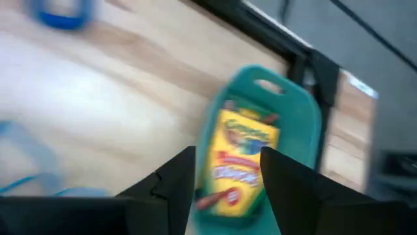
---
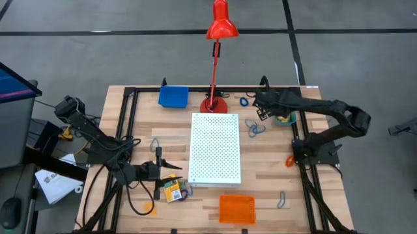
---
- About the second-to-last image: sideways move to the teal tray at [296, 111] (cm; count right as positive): +8
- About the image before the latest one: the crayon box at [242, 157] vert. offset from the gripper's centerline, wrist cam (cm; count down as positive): +5
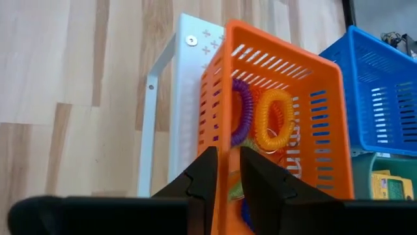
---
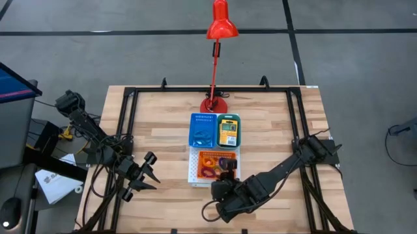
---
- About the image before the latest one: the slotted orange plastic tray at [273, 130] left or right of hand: right
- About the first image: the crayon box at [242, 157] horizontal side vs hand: right
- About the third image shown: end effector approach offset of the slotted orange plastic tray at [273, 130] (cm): 7
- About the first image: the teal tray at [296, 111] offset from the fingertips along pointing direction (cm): 12
